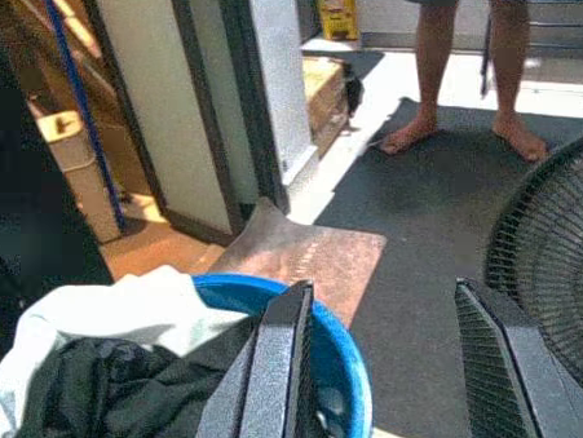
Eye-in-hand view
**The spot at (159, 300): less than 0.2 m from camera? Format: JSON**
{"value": false}

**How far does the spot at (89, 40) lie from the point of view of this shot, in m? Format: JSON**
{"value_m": 1.22}

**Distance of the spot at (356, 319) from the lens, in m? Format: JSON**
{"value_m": 1.00}

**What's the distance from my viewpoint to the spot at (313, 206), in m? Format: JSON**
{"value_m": 1.31}

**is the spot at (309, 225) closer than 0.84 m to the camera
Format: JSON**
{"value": false}

